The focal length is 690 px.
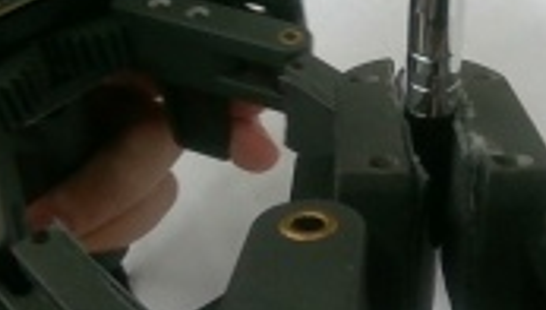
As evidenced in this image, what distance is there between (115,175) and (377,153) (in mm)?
130

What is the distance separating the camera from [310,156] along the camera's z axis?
15.0 centimetres

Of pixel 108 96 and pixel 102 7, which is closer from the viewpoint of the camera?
pixel 102 7

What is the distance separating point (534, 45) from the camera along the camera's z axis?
0.22 meters

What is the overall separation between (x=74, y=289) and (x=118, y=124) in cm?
8.9

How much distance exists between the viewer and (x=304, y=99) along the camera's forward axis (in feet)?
0.49

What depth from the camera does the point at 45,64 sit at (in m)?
0.17

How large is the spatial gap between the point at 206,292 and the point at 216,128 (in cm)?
12.9

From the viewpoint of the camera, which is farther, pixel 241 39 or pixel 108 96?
pixel 108 96

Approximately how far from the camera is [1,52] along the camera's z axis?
16.4 centimetres

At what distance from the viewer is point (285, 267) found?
0.219 feet

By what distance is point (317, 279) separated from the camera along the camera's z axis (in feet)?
0.21

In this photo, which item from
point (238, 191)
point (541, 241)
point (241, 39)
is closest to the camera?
point (541, 241)

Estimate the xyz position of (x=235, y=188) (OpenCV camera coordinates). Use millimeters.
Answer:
(-16, 15, 318)

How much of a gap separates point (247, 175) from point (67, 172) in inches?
4.96

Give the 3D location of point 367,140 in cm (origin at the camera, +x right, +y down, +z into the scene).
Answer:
(1.2, -0.2, 8.7)

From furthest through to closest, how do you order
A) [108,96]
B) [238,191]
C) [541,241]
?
[238,191], [108,96], [541,241]

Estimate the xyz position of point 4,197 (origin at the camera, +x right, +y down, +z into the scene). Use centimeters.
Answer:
(-4.8, 0.8, 13.3)

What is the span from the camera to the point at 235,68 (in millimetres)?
164

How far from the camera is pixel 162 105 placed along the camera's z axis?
19.8cm

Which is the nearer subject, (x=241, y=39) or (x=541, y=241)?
(x=541, y=241)

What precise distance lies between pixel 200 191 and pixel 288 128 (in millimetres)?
187

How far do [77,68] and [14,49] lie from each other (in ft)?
0.05
